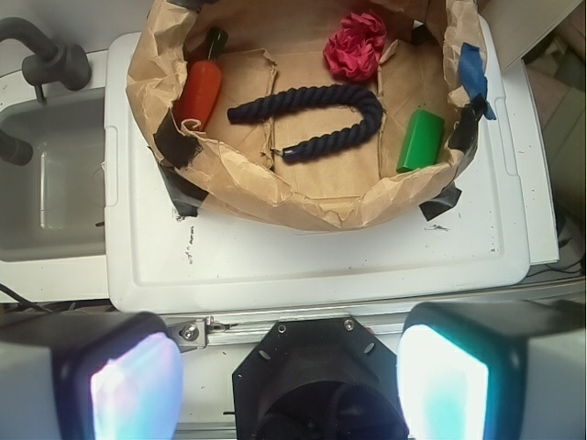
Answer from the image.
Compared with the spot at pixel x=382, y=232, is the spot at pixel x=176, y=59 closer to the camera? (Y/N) Y
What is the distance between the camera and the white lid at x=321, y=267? roughly 0.278m
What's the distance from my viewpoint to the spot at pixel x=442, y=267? roughly 0.274m
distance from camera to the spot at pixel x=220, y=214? roughly 0.286m
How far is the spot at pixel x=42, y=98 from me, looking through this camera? roughly 0.316m
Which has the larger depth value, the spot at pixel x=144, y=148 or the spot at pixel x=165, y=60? the spot at pixel x=144, y=148
